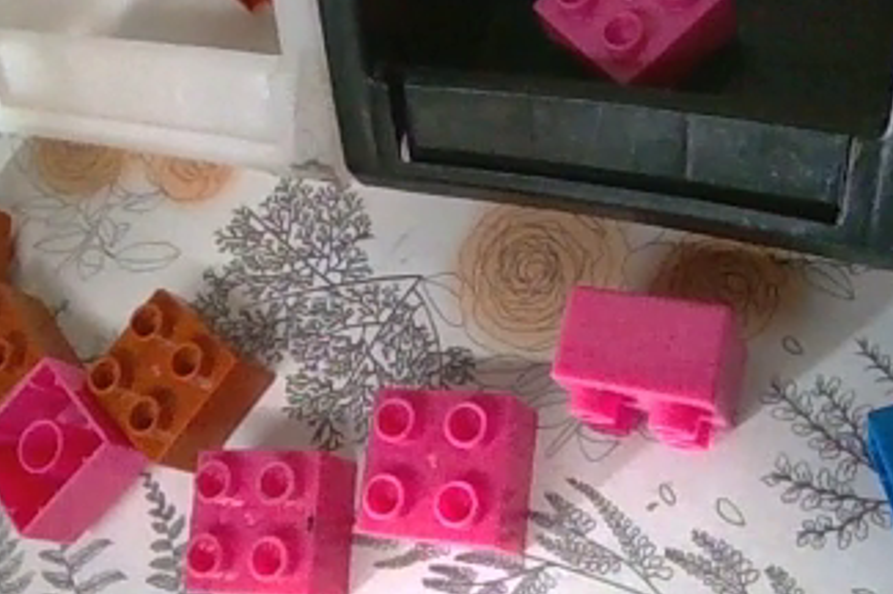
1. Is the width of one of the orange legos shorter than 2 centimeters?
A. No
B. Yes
A
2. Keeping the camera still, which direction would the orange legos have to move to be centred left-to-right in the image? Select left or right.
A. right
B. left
A
